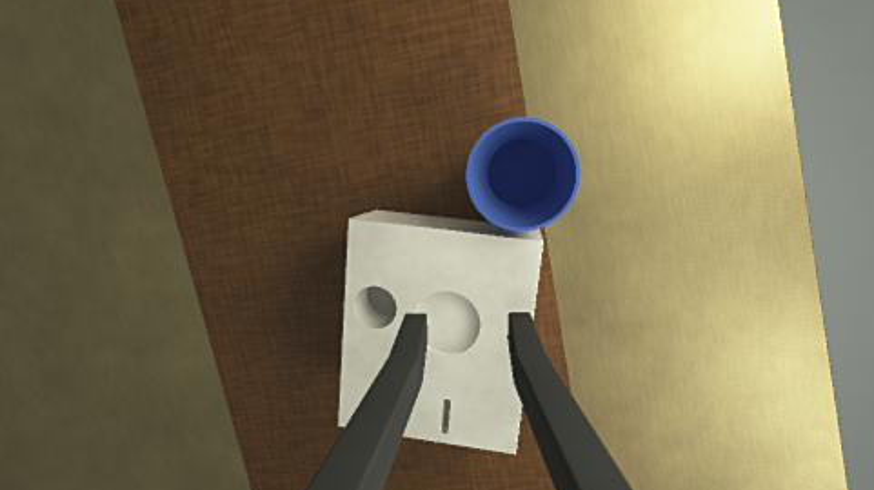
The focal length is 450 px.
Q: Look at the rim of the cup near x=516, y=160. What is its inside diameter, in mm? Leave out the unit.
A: 73
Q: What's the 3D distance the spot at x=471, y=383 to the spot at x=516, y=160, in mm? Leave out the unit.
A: 187
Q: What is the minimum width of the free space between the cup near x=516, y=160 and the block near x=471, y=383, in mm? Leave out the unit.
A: 6
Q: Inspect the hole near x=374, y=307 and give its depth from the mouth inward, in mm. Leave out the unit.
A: 33
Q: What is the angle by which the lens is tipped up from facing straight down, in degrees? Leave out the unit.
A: 14
